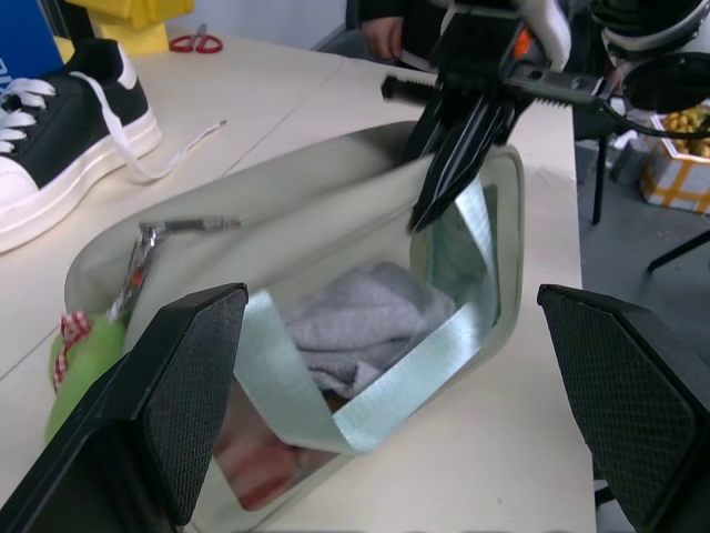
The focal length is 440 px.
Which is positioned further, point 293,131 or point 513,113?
point 293,131

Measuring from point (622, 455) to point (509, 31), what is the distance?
0.613ft

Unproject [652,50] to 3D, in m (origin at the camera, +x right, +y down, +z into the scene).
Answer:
(0.196, -0.143, 0.282)

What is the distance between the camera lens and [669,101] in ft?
0.970

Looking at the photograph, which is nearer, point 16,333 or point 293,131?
point 16,333

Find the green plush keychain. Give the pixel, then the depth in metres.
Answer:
(80, 363), 0.143 metres

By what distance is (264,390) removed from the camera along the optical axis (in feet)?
0.534

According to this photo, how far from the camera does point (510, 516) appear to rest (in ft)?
0.807

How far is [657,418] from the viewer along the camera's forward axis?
6.4 centimetres

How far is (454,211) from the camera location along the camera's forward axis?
223mm

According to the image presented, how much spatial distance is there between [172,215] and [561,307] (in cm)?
14.5

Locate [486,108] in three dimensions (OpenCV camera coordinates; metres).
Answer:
(0.061, -0.074, 0.200)

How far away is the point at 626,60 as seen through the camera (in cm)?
29.7

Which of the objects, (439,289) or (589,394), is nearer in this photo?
(589,394)

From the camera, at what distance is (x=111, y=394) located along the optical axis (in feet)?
0.200

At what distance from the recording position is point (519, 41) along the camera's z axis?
0.640ft

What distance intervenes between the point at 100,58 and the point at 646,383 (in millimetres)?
535
